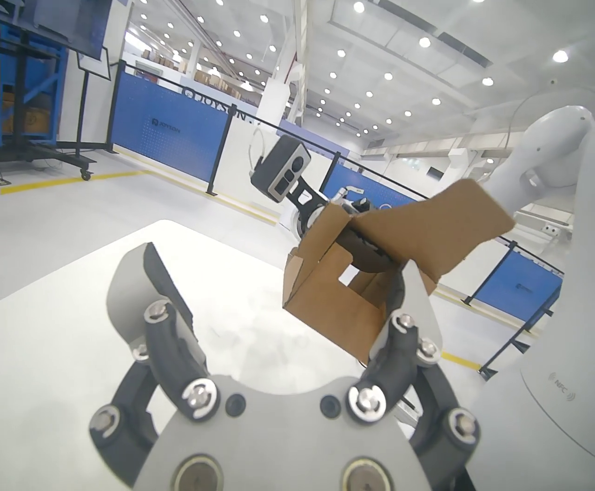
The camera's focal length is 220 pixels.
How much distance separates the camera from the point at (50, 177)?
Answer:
Roughly 69.9 in.
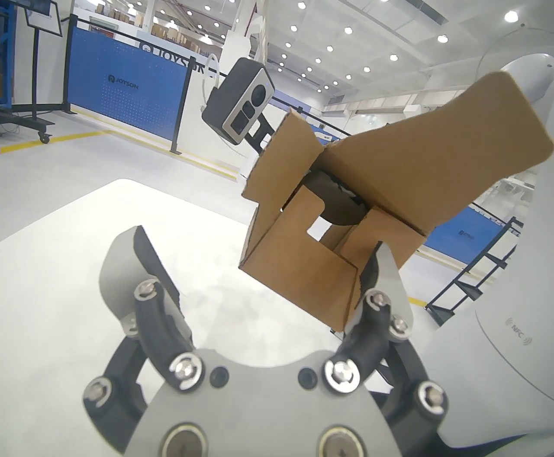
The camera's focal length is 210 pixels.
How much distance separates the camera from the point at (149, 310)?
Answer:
Roughly 2.8 in.
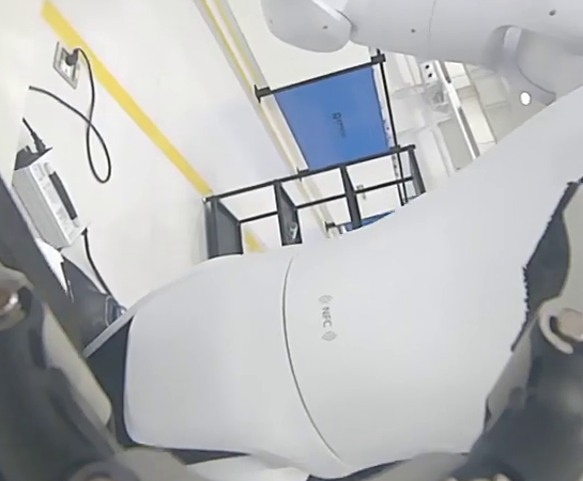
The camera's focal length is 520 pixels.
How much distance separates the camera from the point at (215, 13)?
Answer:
Roughly 144.5 in.
